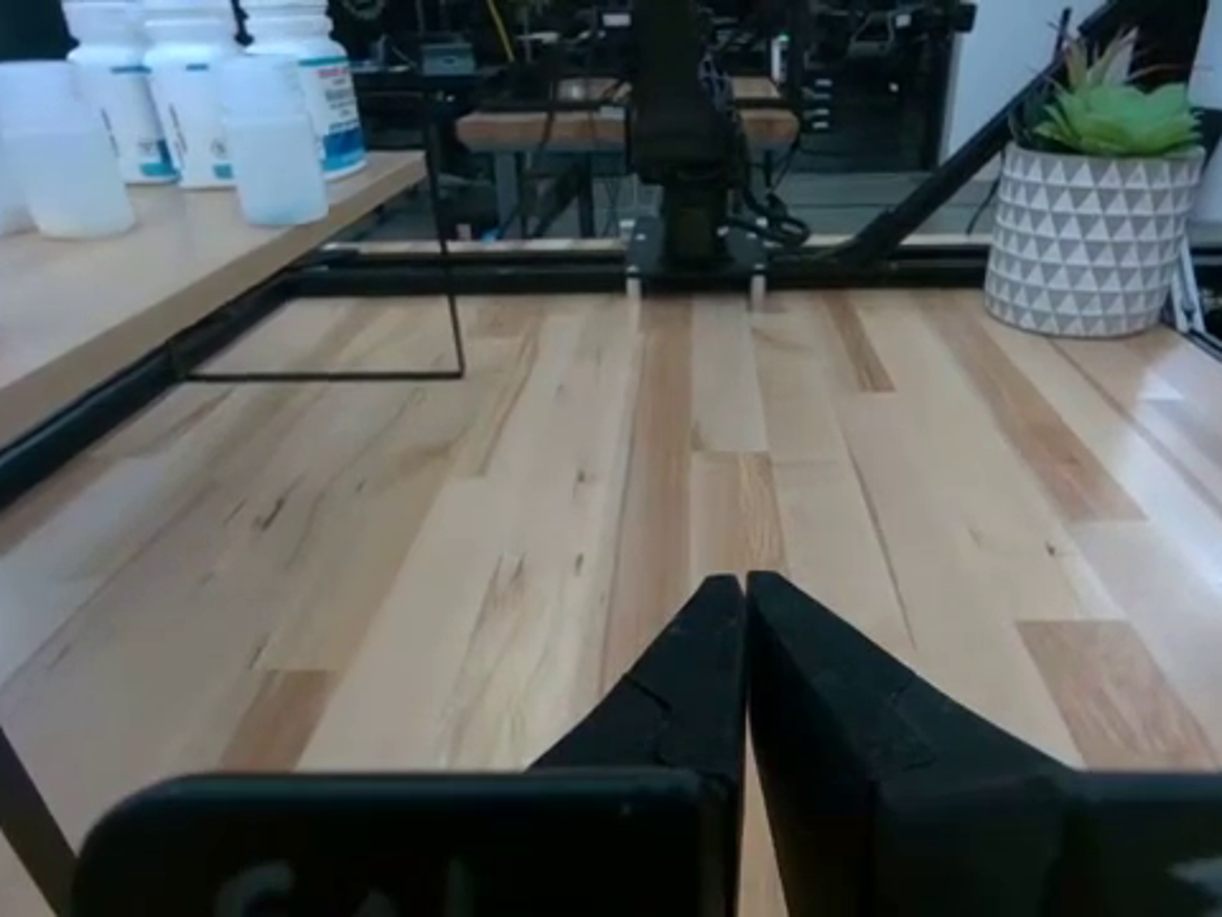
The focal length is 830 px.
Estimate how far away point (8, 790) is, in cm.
18.9
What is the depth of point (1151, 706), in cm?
29.1
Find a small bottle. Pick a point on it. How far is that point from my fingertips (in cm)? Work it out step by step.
Where the fingertips would meet: at (738, 611), depth ≈ 11.0 cm
Small bottle: at (278, 177), depth ≈ 33.0 cm
Forward = object depth - fingertip depth = 33.0 - 11.0 = 22.0 cm
Right of the fingertips ≈ -16.4 cm
Down from the fingertips ≈ -13.6 cm
Distance = √(forward² + right² + down²) = √(22.0² + (-16.4)² + (-13.6)²) = 30.6 cm
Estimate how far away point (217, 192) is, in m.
0.400
